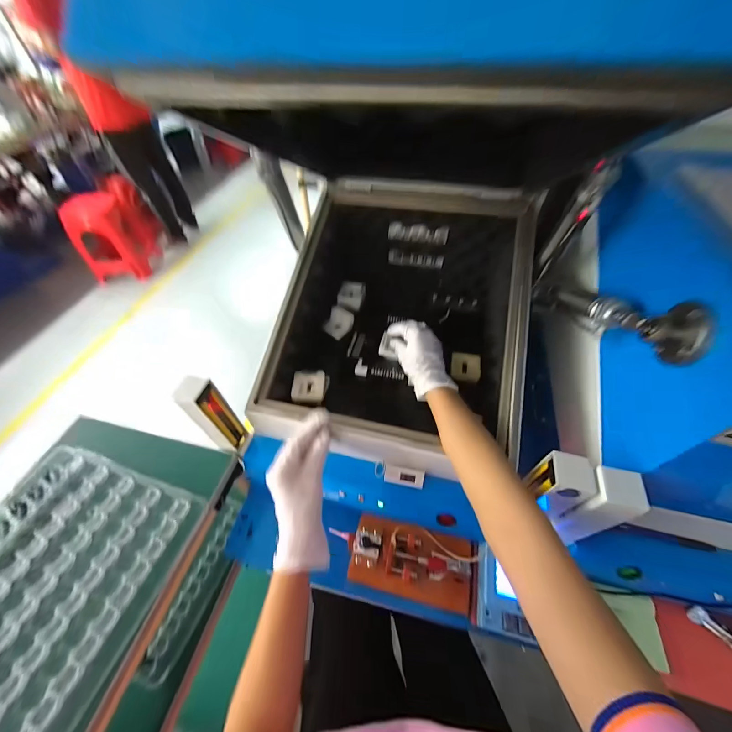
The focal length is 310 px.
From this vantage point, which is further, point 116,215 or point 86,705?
point 116,215

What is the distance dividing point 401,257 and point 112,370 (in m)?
1.731

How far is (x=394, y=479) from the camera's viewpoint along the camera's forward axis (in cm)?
45.7

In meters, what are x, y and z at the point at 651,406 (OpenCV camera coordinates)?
(0.299, 0.042, 0.327)

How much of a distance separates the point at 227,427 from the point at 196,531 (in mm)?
141

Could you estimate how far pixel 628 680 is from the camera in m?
0.211

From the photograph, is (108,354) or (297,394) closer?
(297,394)

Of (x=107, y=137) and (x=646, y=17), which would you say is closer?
(x=646, y=17)

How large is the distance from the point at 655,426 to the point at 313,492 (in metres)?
0.366

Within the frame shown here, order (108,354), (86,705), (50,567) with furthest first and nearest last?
1. (108,354)
2. (50,567)
3. (86,705)

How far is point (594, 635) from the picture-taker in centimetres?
23.4

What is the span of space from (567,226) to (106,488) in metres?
0.733

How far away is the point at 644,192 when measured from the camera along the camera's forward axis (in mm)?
388

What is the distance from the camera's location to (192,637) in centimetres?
48.9

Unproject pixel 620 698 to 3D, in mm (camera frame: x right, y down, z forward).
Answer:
(168, 219, 205)

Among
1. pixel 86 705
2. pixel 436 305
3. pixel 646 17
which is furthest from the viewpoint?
pixel 436 305

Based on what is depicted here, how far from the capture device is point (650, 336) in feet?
0.937

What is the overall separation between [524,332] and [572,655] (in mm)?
357

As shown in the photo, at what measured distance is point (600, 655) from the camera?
22.5 cm

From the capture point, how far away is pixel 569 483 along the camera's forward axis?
31.0cm

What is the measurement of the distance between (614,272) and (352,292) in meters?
0.432

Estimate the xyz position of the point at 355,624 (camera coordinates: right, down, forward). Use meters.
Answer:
(-0.019, 0.463, 0.558)

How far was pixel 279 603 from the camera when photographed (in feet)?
1.119
